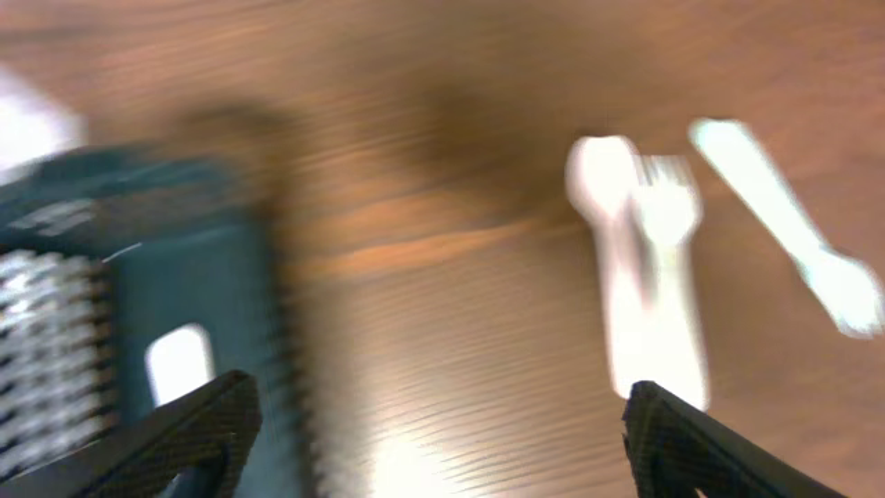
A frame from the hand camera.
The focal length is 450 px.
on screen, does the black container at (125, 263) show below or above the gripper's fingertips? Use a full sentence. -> In the photo, the black container at (125, 263) is above the gripper's fingertips.
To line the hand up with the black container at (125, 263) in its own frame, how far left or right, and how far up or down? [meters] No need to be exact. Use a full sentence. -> To line the gripper up with the black container at (125, 263) in its own frame, it should move 0.19 meters left and 0.05 meters down.
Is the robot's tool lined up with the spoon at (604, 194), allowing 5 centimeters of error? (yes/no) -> No
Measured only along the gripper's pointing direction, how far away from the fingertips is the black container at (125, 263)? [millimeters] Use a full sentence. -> Along where the gripper points, the separation between its tips and the black container at (125, 263) is 170 millimeters.
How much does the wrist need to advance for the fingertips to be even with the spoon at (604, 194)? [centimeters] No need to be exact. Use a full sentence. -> The fingertips would draw level with the spoon at (604, 194) after a forward move of 20 centimeters.
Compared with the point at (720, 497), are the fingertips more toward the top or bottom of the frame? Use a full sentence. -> The fingertips are nearer the top of the frame than the point at (720, 497).
